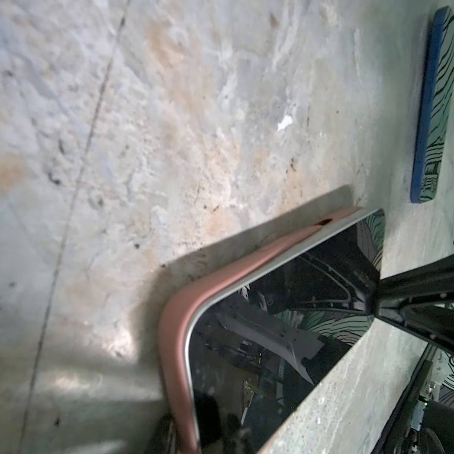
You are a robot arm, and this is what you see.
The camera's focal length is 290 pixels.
### What vertical jog, in the gripper's frame, puts the fingertips in line with the pink phone case @ (175, 336) (millimetres)? Answer in JSON. Use signs: + is up.
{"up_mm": 35}

### how much left or right till im lined up with the pink phone case @ (175, 336)
(in millimetres) Answer in JSON. Use signs: + is left.
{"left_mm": 5}

